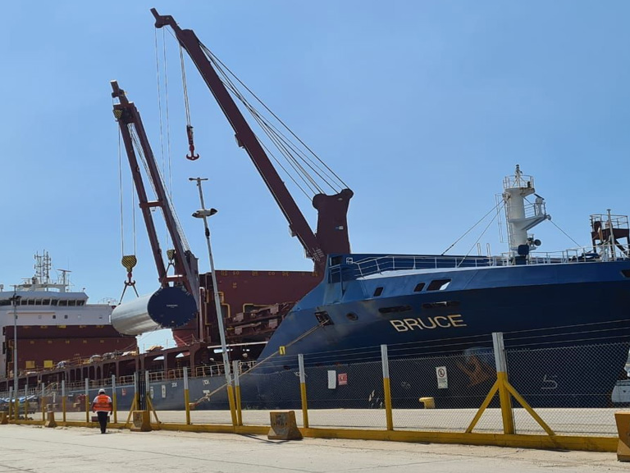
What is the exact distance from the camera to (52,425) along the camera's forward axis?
26.8 m

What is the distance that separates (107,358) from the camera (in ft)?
142

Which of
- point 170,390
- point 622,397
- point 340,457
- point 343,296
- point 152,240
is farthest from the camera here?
point 152,240

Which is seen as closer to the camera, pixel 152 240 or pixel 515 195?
pixel 515 195

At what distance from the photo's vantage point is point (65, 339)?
184 feet

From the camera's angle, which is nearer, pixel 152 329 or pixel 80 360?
pixel 152 329

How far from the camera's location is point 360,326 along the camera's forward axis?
905 inches

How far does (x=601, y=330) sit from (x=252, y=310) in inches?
628

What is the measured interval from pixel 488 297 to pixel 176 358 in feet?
64.1

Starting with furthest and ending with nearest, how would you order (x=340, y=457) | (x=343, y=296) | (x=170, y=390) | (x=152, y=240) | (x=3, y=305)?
(x=3, y=305) → (x=152, y=240) → (x=170, y=390) → (x=343, y=296) → (x=340, y=457)

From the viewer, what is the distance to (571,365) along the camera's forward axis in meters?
17.1

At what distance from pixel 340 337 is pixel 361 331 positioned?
3.56ft

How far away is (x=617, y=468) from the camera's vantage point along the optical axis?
9062mm

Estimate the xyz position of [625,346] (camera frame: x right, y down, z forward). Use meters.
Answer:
(7.59, 2.70, 18.35)

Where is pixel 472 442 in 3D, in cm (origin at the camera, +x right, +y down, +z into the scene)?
(259, 337, 1225)

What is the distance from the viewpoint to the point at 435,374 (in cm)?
2025

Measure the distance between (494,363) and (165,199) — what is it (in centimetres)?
2813

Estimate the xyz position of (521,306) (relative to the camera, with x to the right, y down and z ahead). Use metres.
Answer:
(5.51, 1.87, 20.00)

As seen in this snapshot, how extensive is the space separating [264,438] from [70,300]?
50.0 meters

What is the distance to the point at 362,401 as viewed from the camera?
21.8m

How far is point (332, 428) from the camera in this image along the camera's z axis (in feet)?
49.9

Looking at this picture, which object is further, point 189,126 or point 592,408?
point 189,126

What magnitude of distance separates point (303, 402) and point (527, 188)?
13399 mm
